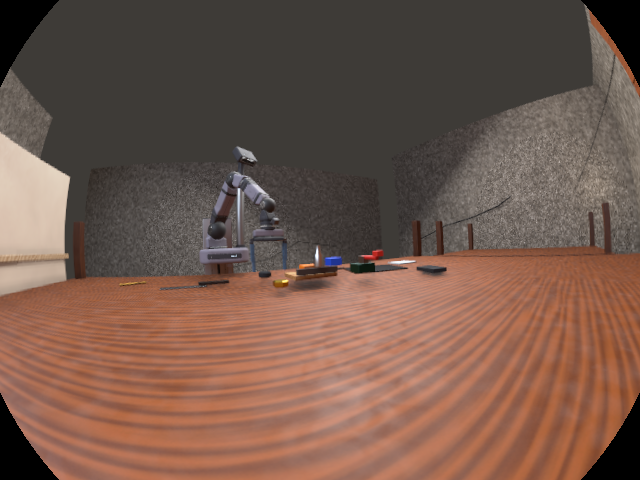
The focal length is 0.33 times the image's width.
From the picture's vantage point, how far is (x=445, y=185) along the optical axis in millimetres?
2670

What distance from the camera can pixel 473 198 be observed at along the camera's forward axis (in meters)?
2.28

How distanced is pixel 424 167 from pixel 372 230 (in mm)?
1626

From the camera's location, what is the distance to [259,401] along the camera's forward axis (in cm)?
16.1

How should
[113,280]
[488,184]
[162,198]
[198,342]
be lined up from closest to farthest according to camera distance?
[198,342] → [113,280] → [488,184] → [162,198]

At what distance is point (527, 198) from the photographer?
159.3 cm

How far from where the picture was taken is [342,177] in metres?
3.86

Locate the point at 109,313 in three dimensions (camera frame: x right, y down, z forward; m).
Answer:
(-0.516, 0.180, 0.318)

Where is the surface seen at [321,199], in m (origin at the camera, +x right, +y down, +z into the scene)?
(0.026, -0.699, 3.643)

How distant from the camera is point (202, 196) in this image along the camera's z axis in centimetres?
275.8

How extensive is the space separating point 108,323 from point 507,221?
3.16 m

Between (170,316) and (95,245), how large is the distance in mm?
3363

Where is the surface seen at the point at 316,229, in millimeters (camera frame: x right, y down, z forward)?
(-59, -176, 3578)

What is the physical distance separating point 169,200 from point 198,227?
0.62 metres

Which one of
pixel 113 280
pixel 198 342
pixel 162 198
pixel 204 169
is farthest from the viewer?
pixel 204 169

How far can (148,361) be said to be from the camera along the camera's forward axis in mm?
190

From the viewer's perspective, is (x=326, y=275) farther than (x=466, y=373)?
Yes

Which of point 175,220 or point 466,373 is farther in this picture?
point 175,220

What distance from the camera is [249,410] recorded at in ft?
0.48

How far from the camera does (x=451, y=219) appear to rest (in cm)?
262.5

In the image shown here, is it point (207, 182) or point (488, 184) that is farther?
point (207, 182)

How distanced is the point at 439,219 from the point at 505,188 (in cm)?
112.5

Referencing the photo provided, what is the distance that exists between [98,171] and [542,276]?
4.62 metres
